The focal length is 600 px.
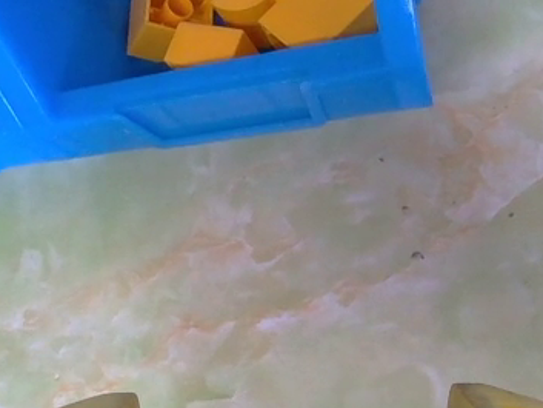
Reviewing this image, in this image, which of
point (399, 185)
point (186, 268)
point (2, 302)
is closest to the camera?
point (399, 185)

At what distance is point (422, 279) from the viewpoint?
22.2cm

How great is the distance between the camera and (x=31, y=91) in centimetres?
22.2

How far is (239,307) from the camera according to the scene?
0.243 metres

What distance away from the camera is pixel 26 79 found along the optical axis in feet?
0.721

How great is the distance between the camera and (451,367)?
0.210 m

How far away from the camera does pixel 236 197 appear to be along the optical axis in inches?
10.16

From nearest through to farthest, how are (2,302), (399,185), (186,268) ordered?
1. (399,185)
2. (186,268)
3. (2,302)

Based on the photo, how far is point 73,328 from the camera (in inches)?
10.48

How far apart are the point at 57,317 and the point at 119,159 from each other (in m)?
0.077

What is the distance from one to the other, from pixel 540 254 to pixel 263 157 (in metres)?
0.116

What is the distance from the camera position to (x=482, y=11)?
24.5 centimetres

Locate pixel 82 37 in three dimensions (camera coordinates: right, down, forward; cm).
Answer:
(-8.0, -7.0, 25.2)

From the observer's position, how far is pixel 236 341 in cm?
24.0

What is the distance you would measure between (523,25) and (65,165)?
0.715ft

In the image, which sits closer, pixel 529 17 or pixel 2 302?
pixel 529 17

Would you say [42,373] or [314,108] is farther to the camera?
[42,373]

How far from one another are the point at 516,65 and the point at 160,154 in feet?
0.518

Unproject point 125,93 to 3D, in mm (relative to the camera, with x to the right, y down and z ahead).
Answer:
(-54, -41, 223)

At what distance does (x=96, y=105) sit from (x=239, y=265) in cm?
8.5

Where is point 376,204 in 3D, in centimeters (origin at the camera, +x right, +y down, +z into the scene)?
(4.1, 0.0, 23.7)

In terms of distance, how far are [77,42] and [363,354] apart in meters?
0.171

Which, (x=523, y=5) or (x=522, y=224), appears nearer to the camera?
(x=522, y=224)
